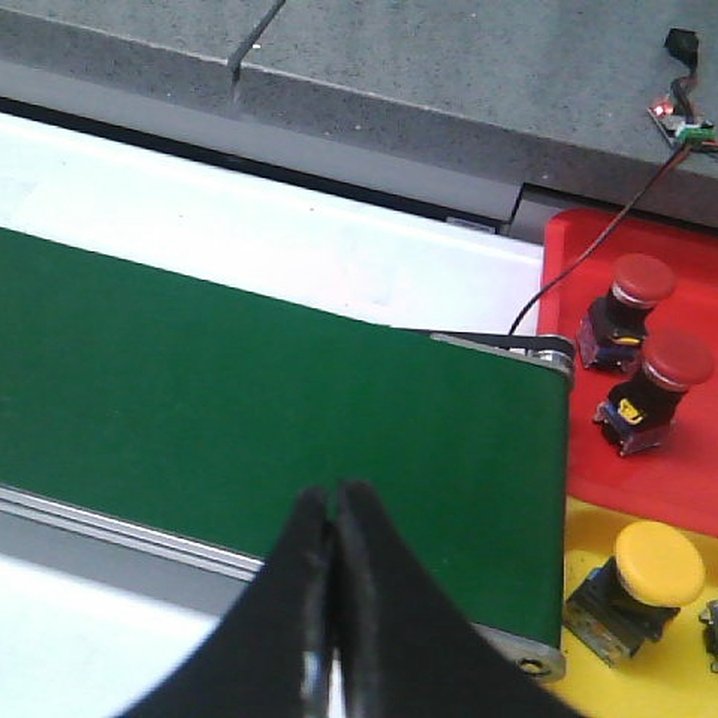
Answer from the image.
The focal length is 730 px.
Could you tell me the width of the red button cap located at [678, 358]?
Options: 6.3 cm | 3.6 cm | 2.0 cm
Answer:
3.6 cm
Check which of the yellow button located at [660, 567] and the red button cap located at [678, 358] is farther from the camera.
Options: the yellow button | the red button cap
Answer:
the red button cap
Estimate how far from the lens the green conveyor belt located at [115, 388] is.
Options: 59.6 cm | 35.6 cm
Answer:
35.6 cm
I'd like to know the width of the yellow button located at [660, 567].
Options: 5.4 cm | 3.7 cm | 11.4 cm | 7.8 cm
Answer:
3.7 cm
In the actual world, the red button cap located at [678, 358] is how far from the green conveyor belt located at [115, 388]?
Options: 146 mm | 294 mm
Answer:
294 mm
